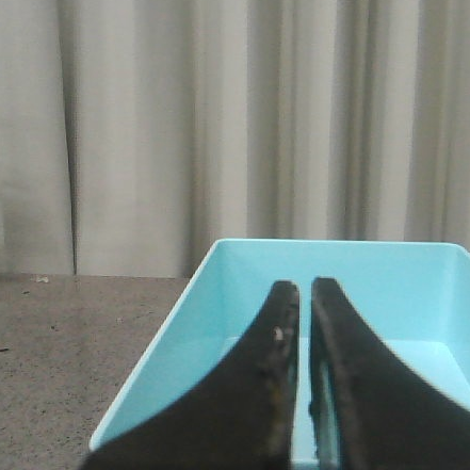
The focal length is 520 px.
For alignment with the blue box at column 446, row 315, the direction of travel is right.
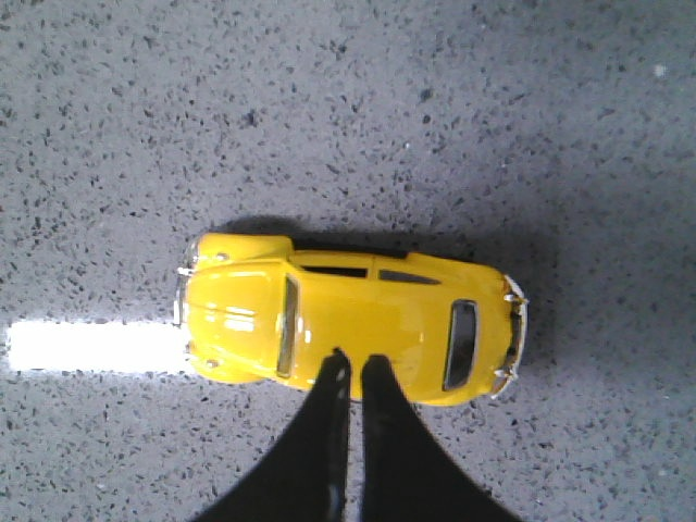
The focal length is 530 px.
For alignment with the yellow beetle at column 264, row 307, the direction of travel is left.
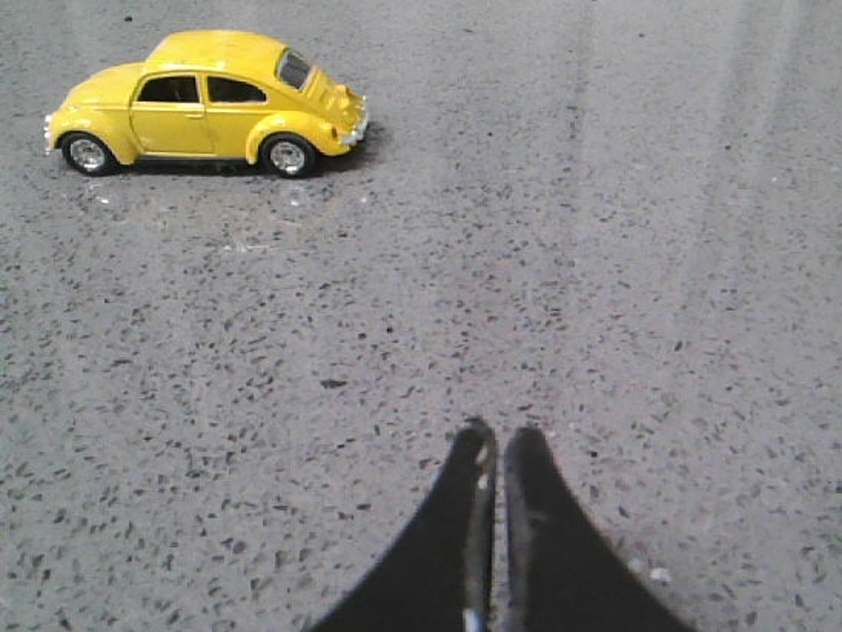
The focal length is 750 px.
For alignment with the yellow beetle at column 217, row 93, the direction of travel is left.
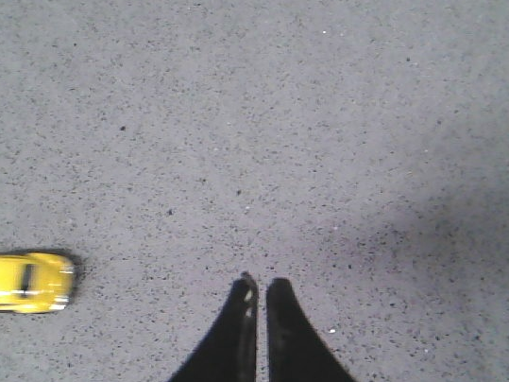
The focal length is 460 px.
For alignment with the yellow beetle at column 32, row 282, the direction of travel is left.
